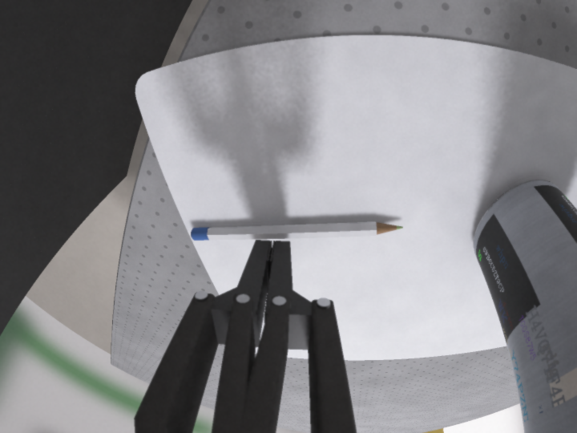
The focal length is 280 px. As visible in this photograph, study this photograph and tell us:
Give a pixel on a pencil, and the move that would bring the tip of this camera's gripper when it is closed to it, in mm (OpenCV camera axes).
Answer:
(292, 231), offset (10, -13, 1)

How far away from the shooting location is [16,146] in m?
0.295

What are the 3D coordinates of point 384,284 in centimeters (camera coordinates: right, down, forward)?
(6.2, 4.4, 16.8)

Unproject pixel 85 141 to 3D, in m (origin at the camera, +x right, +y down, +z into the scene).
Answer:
(-0.499, -0.184, 0.532)

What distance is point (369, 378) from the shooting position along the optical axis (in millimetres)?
289

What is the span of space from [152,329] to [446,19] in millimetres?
378

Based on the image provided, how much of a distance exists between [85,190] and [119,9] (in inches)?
21.01

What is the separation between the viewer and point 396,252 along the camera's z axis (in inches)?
5.85

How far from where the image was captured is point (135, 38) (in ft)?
1.520

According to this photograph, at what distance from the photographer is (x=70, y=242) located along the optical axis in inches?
54.19

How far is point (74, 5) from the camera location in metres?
0.238

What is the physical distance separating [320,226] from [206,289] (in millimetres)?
116

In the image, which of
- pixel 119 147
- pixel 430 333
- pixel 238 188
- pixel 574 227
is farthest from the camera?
pixel 119 147

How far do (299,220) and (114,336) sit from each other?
1.326 feet

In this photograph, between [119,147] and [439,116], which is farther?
[119,147]

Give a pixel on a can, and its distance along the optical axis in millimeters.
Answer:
(535, 297), 72 millimeters

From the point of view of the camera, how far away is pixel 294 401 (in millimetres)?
405

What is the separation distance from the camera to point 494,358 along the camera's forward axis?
0.792 feet
